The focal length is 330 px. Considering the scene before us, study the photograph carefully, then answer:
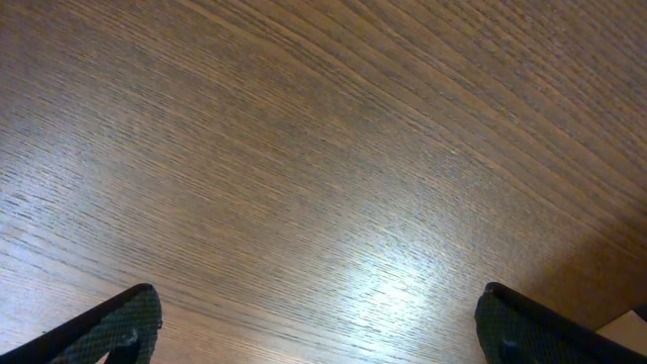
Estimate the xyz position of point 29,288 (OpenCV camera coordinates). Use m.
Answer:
(-0.174, 0.062, 0.191)

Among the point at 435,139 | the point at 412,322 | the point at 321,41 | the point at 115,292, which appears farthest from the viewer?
the point at 412,322

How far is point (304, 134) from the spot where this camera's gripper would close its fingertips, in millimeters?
84

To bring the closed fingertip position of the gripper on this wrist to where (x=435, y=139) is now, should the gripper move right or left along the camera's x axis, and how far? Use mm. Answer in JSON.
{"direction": "right", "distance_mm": 55}

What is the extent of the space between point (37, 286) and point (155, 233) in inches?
3.32

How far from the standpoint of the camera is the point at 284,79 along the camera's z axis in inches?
5.69

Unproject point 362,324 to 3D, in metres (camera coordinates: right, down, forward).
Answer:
(0.025, 0.094, 0.219)

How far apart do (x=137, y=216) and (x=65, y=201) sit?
36mm

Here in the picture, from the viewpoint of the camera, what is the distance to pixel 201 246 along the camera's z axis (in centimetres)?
18.3

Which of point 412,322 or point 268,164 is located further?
point 412,322

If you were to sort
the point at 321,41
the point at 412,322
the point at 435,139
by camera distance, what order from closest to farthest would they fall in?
the point at 321,41 → the point at 435,139 → the point at 412,322

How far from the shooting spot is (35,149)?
0.153 meters

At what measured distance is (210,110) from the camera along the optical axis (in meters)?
0.149

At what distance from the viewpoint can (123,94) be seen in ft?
0.471

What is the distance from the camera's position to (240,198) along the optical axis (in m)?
0.171

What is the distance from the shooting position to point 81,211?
16.9cm

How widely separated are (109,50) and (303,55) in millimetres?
81

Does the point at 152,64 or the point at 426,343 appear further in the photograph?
the point at 426,343

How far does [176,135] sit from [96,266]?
0.098 m

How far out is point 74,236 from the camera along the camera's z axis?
0.176 m

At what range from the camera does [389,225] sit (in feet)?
0.601

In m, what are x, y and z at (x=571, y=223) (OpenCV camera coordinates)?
(0.144, 0.024, 0.190)

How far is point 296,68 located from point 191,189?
81 mm

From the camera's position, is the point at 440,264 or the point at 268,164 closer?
the point at 268,164

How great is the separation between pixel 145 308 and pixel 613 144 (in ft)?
0.719

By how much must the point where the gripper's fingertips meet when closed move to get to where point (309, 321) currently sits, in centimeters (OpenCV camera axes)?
(-0.9, 5.7, 12.0)

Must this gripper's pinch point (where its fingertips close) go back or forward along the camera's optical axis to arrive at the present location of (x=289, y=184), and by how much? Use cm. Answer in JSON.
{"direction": "forward", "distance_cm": 7.3}
